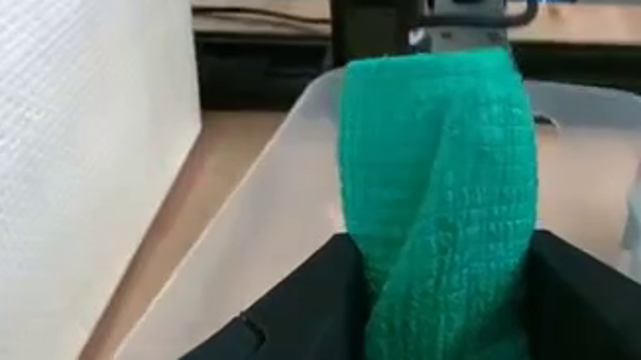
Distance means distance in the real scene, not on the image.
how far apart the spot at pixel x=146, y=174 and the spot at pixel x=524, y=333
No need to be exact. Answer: about 0.23 meters
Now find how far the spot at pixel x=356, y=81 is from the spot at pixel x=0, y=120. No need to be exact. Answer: about 0.13 meters
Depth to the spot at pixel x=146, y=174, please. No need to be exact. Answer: about 0.30 meters
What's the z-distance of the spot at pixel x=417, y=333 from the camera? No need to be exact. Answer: about 0.09 meters
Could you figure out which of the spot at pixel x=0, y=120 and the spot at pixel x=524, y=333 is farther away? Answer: the spot at pixel x=0, y=120
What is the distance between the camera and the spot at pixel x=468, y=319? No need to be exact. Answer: about 0.09 meters
